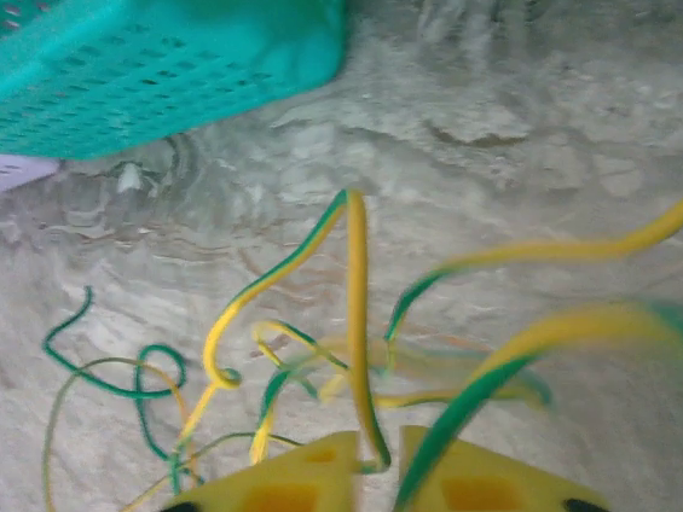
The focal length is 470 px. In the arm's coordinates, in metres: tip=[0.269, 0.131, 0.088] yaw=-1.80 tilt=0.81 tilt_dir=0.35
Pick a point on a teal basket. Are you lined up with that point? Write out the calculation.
Teal basket: pixel (104, 68)
Going straight down, the gripper lands at: (493, 418)
Error right in the picture ~ -0.097 m
Error up in the picture ~ 0.115 m
Picture right, in the arm's axes = (cos(yaw), sin(yaw)) = (cos(-1.80), sin(-1.80)) = (-0.227, -0.974)
Picture up, in the arm's axes = (-sin(yaw), cos(yaw)) = (0.974, -0.227)
Move = error right * picture right + error up * picture up = -0.097 * (-0.227, -0.974) + 0.115 * (0.974, -0.227) = (0.134, 0.068) m
New position = tip + move = (0.269, 0.131) + (0.134, 0.068) = (0.403, 0.199) m
Length of the move = sqrt(0.134**2 + 0.068**2) = 0.150 m
Lined up (within 0.02 m)? 0.150 >= 0.02, so no
